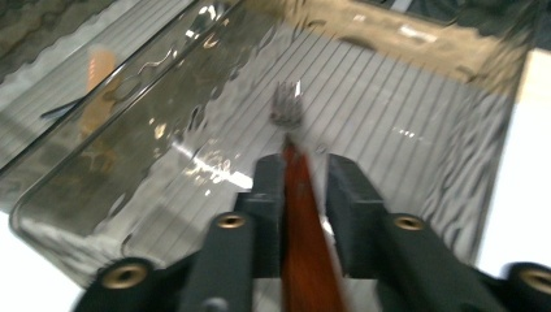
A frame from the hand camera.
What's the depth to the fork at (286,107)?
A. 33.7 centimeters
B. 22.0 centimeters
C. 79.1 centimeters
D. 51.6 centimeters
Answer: B
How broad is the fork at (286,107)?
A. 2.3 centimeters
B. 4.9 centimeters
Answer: A
